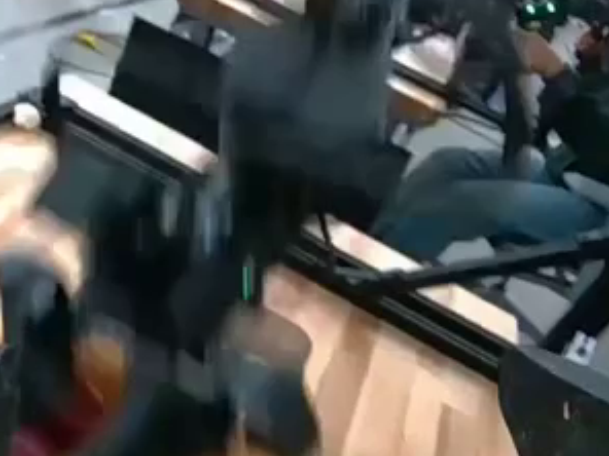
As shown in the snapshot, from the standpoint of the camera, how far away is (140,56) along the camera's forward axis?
6.076ft

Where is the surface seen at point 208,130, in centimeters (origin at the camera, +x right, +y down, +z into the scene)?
(-27.0, -26.9, 184.6)

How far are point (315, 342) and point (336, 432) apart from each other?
125mm

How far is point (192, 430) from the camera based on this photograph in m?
0.256

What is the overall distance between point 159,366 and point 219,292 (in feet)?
0.138

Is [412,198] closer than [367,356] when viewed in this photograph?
No

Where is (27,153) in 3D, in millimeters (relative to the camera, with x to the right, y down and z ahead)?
(-343, -94, 792)

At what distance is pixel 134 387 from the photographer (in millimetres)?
262

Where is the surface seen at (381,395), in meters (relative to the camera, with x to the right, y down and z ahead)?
(0.081, 0.182, 0.731)

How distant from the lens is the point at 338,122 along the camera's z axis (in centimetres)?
26.3

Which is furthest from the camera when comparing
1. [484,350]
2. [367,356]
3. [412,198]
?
[412,198]

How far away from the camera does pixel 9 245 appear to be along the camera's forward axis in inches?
25.45

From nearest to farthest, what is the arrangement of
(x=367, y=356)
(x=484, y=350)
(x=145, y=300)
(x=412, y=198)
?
1. (x=145, y=300)
2. (x=367, y=356)
3. (x=484, y=350)
4. (x=412, y=198)

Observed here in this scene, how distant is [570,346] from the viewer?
0.791 meters

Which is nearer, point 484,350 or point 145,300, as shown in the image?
point 145,300

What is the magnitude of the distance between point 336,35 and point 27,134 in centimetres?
65.4

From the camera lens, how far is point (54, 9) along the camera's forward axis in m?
3.641

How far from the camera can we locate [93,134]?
34.88 inches

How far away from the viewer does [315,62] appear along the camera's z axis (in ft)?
0.902

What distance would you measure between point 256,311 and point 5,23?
344.3 centimetres

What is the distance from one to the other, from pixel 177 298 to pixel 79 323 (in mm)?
58

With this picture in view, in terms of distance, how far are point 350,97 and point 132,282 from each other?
0.117m
